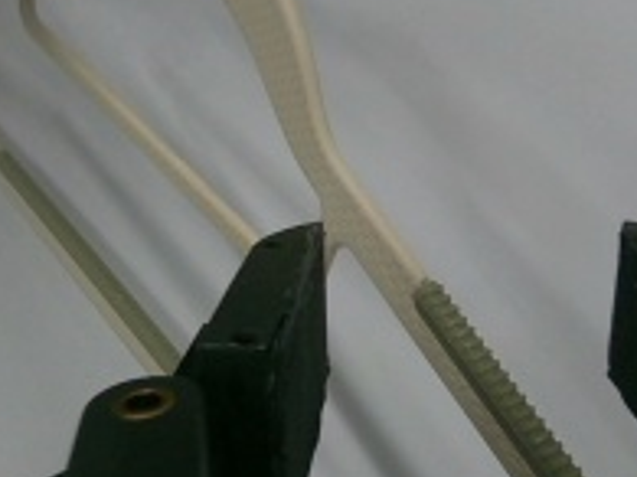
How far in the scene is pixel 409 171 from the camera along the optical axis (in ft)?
0.779

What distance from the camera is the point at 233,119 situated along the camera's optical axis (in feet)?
0.868

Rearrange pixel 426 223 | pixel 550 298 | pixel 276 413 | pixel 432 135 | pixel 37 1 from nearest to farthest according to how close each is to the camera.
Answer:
pixel 276 413, pixel 550 298, pixel 426 223, pixel 432 135, pixel 37 1

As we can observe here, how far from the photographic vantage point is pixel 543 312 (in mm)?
198

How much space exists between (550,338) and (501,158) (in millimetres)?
69

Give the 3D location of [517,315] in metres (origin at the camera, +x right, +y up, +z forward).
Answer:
(0.058, -0.022, 0.199)

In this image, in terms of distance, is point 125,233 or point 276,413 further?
point 125,233

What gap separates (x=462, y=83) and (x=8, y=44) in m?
0.188

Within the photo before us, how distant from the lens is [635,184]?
0.721ft

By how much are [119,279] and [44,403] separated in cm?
4.2

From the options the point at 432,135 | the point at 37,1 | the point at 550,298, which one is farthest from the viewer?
the point at 37,1

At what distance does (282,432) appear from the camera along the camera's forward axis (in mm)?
75

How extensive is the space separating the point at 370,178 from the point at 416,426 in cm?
8.8

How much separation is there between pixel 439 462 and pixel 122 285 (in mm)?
111

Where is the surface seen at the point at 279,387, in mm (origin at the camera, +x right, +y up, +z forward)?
(-4, -15, 74)

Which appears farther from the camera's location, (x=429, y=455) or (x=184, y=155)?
(x=184, y=155)

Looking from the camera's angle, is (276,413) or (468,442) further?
(468,442)

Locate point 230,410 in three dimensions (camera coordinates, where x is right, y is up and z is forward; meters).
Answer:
(-0.009, -0.017, 0.074)

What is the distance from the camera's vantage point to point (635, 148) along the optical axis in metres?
0.228

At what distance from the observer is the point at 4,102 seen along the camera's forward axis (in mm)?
288

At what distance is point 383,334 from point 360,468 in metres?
0.039

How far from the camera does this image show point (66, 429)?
0.663 feet

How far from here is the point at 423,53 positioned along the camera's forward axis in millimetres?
271
